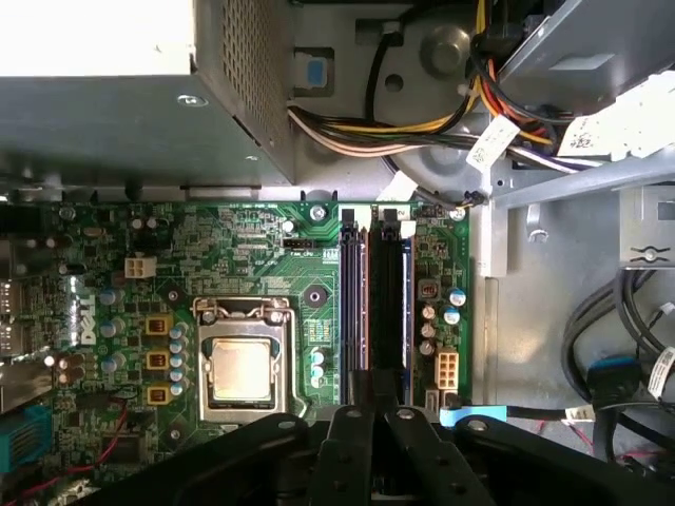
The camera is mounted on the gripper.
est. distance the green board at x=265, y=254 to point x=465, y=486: 159 millimetres
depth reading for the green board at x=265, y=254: 218 millimetres
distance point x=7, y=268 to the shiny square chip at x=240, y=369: 118 millimetres
